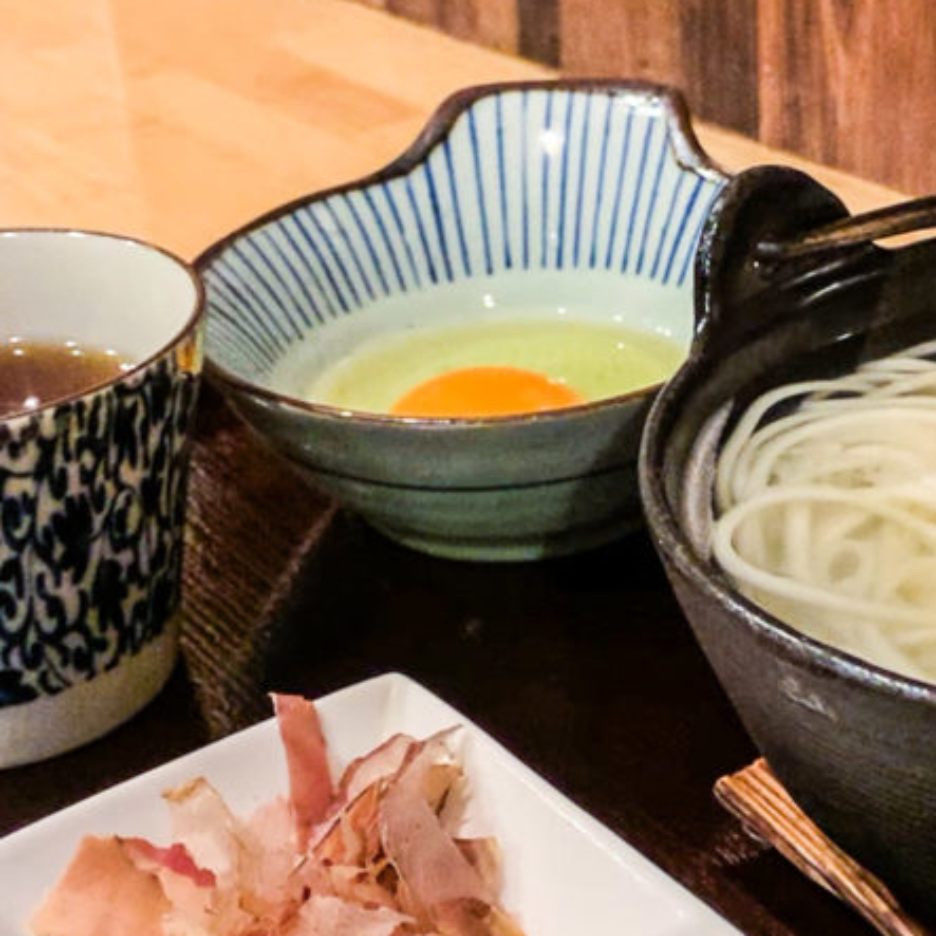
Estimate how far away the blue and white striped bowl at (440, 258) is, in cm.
44.5
